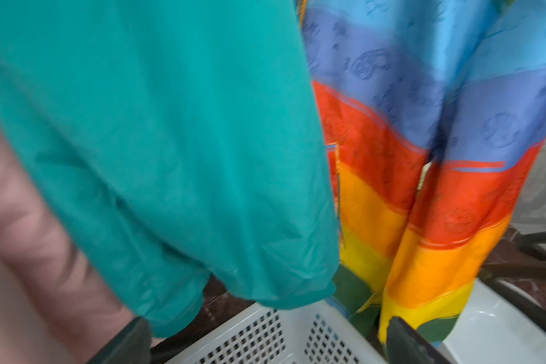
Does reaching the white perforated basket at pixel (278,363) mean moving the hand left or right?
right
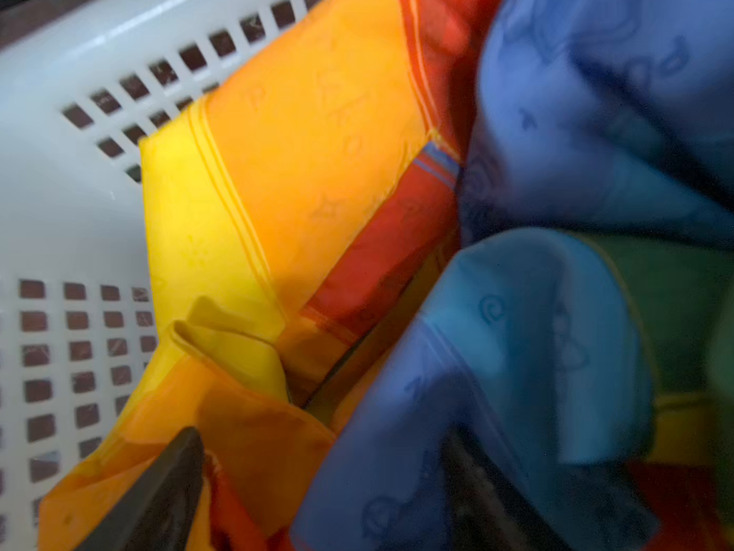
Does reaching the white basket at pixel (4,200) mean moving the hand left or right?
left
